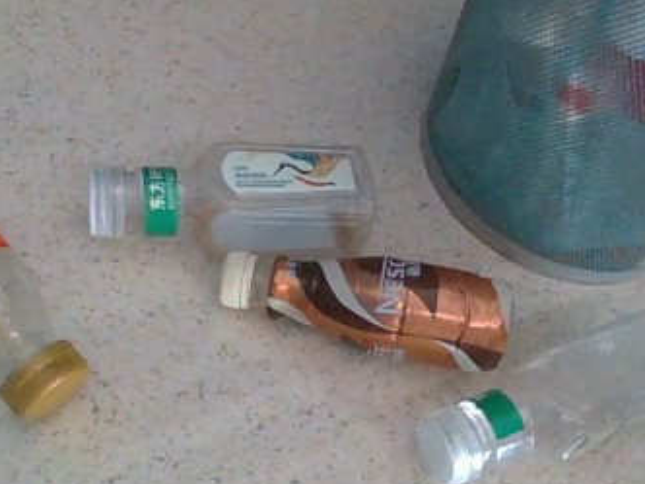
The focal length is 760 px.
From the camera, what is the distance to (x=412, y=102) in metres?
0.588

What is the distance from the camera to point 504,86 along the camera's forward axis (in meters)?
0.445

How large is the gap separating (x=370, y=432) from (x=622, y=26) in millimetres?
251

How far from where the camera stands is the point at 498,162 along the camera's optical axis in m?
0.472

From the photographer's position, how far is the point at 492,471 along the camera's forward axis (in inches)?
16.69

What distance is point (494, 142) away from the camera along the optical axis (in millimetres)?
470

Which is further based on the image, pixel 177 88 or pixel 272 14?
pixel 272 14

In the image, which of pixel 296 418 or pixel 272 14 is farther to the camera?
pixel 272 14

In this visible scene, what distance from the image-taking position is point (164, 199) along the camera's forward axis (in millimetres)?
425

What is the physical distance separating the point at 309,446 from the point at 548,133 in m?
0.222

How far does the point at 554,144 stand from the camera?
1.422ft

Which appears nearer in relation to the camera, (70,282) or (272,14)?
(70,282)

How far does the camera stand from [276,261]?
43.1cm

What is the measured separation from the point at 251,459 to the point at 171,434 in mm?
44

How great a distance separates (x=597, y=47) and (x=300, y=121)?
23.1 cm

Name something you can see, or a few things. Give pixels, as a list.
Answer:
- green ring (500, 414)
- green band (160, 203)

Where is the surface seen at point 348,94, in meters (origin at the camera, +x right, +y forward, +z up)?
(0.021, 0.577, 0.111)

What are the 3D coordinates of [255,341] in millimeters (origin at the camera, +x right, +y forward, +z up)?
(-38, 439, -57)
